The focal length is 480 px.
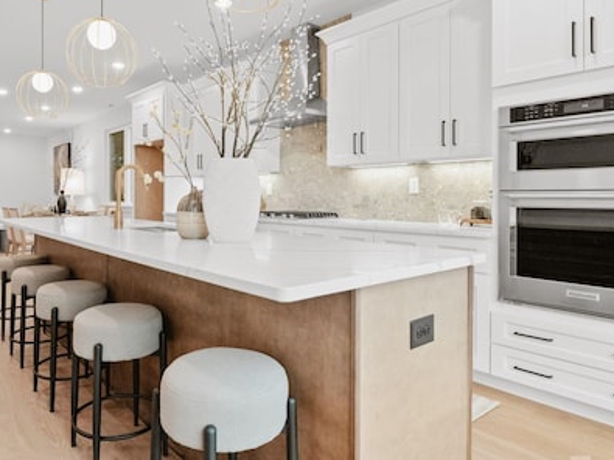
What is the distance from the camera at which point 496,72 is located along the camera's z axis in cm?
289

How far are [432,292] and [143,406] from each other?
1507mm

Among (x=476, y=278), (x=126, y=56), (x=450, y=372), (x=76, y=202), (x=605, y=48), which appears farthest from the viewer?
(x=76, y=202)

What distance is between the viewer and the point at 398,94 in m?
3.64

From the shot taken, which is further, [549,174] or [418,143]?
[418,143]

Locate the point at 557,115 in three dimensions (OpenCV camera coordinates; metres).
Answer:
(1.27, -0.60, 2.68)

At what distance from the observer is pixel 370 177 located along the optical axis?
4243 millimetres

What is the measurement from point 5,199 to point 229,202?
39.1 ft

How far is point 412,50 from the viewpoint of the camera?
3524mm

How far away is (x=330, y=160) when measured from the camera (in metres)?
4.14

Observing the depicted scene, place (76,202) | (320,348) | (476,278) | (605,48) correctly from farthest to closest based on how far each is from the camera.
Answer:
1. (76,202)
2. (476,278)
3. (605,48)
4. (320,348)

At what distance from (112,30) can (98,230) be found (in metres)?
1.37

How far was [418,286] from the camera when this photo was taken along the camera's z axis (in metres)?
1.52

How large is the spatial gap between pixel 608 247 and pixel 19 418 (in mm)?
2952

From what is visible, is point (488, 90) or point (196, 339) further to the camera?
point (488, 90)

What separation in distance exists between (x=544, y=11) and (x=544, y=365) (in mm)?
1862

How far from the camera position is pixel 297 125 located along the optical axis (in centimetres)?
475

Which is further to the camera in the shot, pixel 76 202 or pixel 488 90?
pixel 76 202

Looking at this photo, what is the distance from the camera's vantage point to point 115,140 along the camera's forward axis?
8.72m

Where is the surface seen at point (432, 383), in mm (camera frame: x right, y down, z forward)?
(376, 470, 1601)

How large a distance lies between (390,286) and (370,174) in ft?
9.54

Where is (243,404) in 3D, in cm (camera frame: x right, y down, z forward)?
(-17, 44, 123)

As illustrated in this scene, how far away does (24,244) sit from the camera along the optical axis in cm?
658
